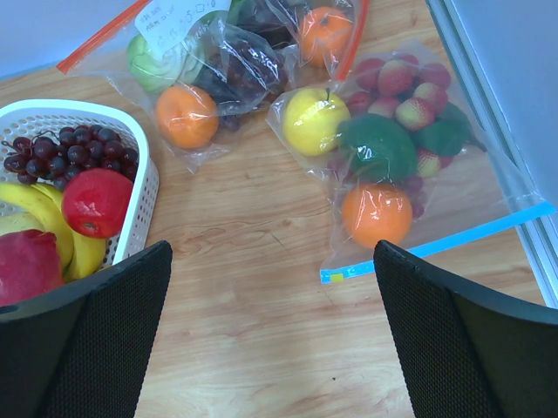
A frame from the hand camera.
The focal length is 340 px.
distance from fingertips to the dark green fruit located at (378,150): 22.3 cm
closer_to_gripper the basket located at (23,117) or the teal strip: The teal strip
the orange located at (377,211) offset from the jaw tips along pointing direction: 13.7 cm
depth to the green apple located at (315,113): 37.1 cm
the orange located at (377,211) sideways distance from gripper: Right: 10.4 cm
